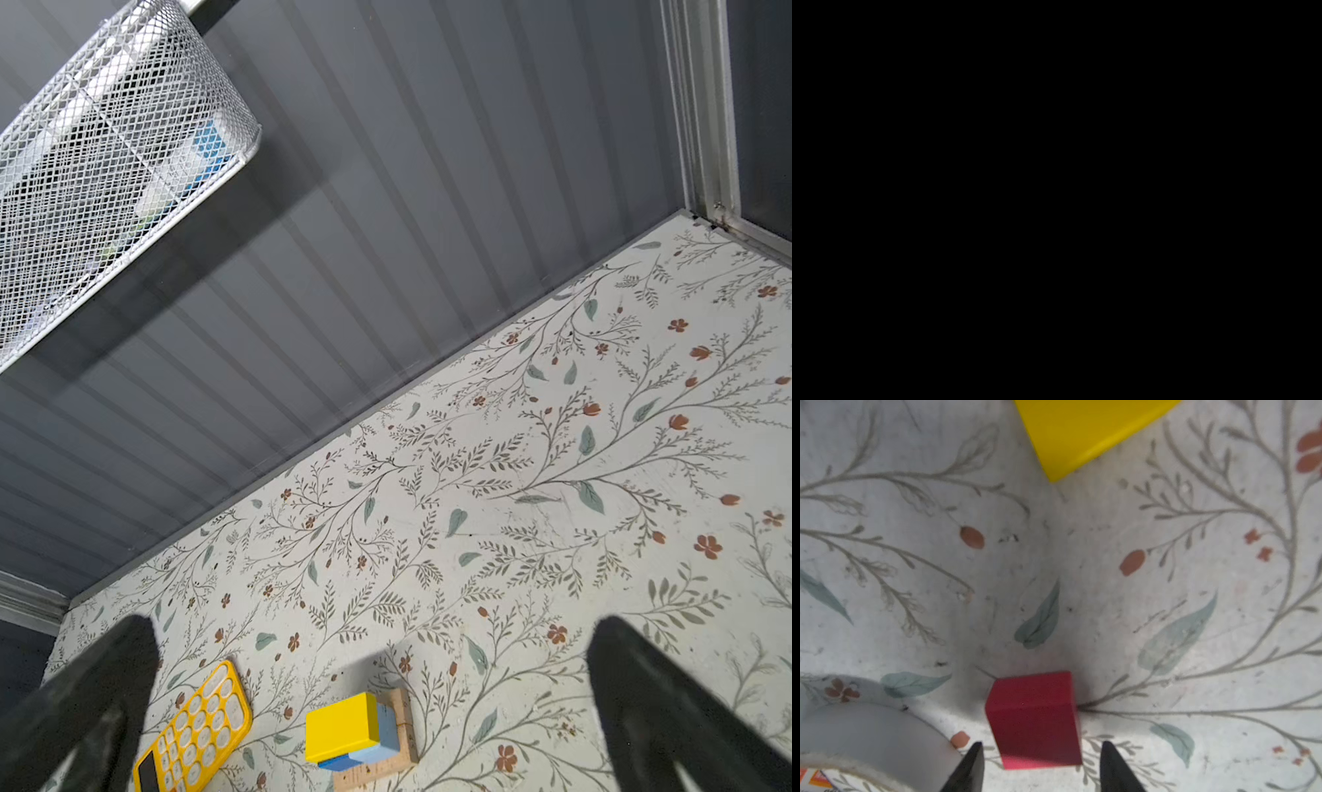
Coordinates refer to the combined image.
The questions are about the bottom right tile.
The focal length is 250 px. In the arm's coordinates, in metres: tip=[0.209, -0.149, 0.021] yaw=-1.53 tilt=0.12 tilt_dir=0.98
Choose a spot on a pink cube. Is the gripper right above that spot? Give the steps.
Pink cube: pixel (1033, 718)
Going straight down, the gripper lands at: (1038, 758)
Error right in the image ≈ -0.002 m
Error up in the image ≈ 0.020 m
Image right, in the arm's axes = (cos(yaw), sin(yaw)) = (cos(-1.53), sin(-1.53)) = (0.041, -0.999)
Image up, in the arm's axes = (-sin(yaw), cos(yaw)) = (0.999, 0.041)
Move = error right × image right + error up × image up = -0.002 × (0.041, -0.999) + 0.020 × (0.999, 0.041) = (0.020, 0.003) m
Target = tip + move = (0.209, -0.149) + (0.020, 0.003) = (0.229, -0.146) m
Length of the move = √(0.020² + 0.003²) = 0.02022 m
Lined up (within 0.02 m)? 0.02022 ≥ 0.02, so no
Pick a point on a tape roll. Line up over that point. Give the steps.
Tape roll: pixel (838, 757)
Going straight down, the gripper lands at: (1038, 758)
Error right in the image ≈ -0.072 m
Error up in the image ≈ 0.004 m
Image right, in the arm's axes = (cos(yaw), sin(yaw)) = (cos(-1.53), sin(-1.53)) = (0.041, -0.999)
Image up, in the arm's axes = (-sin(yaw), cos(yaw)) = (0.999, 0.041)
Move = error right × image right + error up × image up = -0.072 × (0.041, -0.999) + 0.004 × (0.999, 0.041) = (0.001, 0.072) m
Target = tip + move = (0.209, -0.149) + (0.001, 0.072) = (0.210, -0.077) m
Length of the move = √(0.001² + 0.072²) = 0.072 m
Lined up already (within 0.02 m)? 0.072 ≥ 0.02, so no
